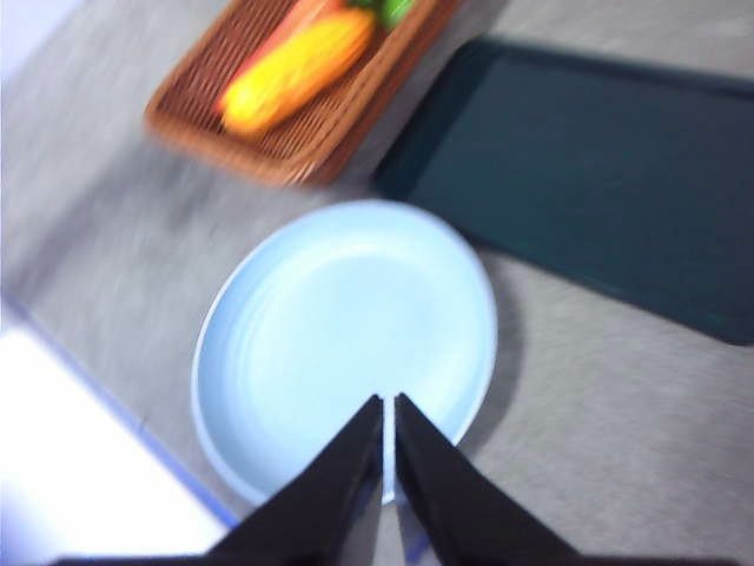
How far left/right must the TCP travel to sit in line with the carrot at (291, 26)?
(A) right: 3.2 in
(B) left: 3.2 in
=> B
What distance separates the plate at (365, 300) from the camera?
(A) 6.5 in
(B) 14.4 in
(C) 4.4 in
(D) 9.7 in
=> B
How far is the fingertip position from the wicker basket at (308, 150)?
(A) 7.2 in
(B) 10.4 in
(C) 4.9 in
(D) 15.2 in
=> B
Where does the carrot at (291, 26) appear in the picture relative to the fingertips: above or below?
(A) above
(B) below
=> A
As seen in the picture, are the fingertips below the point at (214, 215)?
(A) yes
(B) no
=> A
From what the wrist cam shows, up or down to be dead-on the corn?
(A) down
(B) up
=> B
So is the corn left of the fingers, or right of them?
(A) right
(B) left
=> B
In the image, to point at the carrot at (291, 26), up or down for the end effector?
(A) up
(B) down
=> A
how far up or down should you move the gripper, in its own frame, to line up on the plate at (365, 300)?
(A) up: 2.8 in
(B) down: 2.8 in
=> B
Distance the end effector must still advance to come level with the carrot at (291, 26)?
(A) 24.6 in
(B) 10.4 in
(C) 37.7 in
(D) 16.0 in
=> D
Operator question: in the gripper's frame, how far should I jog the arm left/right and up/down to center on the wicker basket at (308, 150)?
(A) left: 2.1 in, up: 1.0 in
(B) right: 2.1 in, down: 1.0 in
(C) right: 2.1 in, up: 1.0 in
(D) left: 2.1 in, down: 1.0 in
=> A
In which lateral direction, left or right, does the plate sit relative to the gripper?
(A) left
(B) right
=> A
